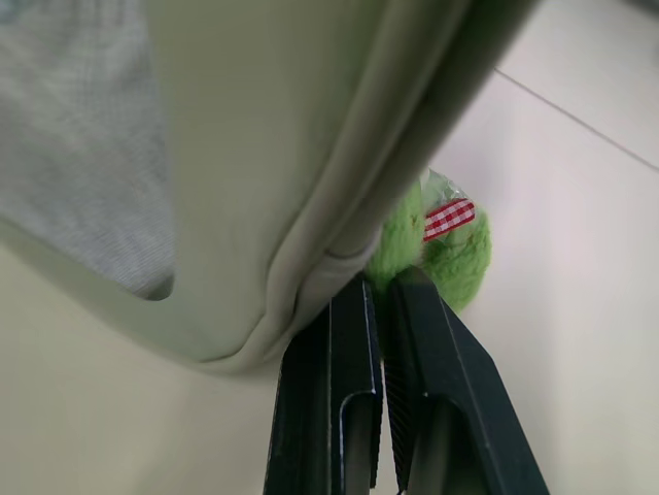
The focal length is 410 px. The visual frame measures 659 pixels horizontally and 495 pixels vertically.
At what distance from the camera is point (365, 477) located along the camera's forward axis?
0.209 feet

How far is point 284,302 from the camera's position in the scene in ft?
0.221

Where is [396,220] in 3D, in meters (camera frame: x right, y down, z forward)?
(0.015, -0.006, 0.083)

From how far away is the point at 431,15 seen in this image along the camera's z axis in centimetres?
8.9

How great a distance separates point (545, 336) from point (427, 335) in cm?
9.9

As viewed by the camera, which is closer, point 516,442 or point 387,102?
point 516,442

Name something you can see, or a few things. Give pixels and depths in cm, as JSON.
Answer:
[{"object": "green plush keychain", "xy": [452, 254], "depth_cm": 10.6}]

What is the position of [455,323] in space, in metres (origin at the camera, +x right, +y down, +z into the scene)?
(0.022, 0.012, 0.067)

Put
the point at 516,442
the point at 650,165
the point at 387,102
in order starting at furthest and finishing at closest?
the point at 650,165, the point at 387,102, the point at 516,442

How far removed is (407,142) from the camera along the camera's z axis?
88 mm

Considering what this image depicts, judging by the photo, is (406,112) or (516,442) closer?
(516,442)

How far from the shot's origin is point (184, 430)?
9.0cm

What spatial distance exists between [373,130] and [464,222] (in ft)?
0.118

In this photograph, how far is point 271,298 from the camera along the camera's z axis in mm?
68

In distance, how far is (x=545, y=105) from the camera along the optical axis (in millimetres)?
230

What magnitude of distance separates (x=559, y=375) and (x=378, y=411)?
105mm

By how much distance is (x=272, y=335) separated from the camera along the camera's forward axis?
71 mm
